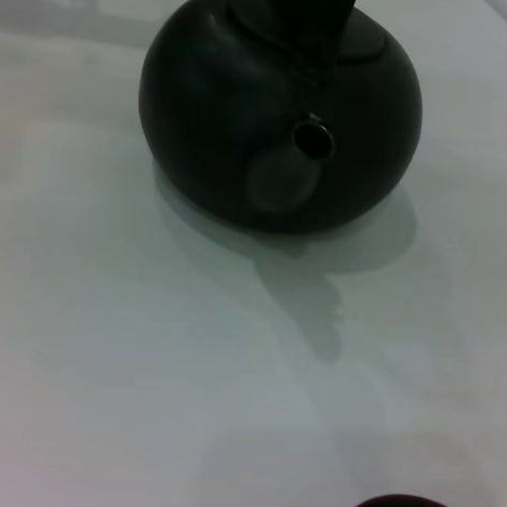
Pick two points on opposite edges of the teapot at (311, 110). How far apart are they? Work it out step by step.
Physical span ≈ 12.4 cm
Edges: (139, 110), (421, 110)
Span in the image = 421 - 139 = 282 px
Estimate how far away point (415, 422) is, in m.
0.238
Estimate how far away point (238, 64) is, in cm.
25.5
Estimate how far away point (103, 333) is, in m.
0.235
